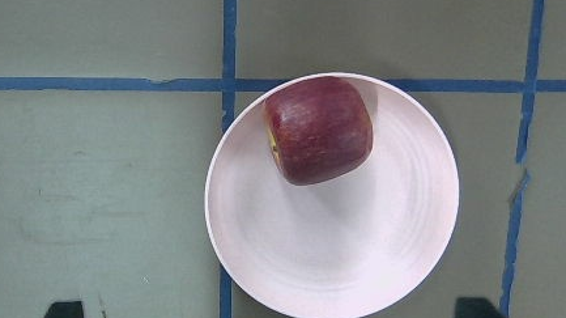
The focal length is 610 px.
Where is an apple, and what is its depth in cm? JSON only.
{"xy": [319, 123], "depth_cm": 40.6}
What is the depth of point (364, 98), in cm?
47.0
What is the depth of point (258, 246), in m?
0.50
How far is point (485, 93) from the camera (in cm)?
48.7
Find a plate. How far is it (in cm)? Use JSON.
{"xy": [333, 250], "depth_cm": 50.3}
